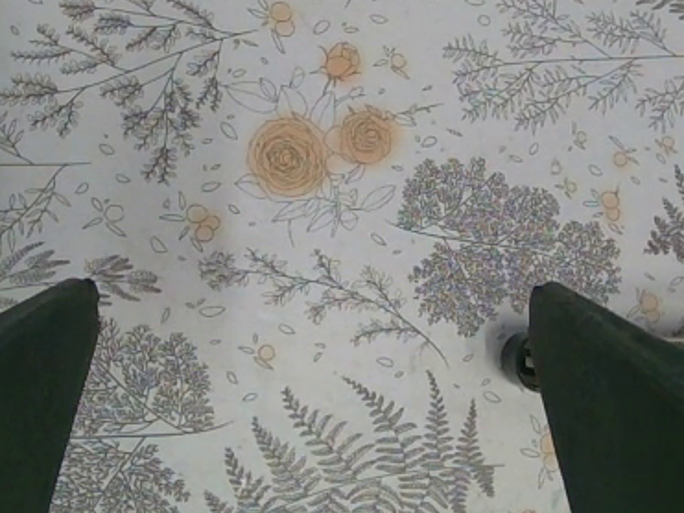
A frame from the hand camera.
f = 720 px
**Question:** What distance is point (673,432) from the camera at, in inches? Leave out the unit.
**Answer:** 3.6

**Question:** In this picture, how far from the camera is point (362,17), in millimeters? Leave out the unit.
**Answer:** 355

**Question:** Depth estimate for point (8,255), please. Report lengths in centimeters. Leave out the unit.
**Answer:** 30.7

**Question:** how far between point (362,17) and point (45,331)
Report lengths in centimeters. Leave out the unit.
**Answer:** 27.5

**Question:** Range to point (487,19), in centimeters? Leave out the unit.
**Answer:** 37.3

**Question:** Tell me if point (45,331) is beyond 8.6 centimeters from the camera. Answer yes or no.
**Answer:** yes

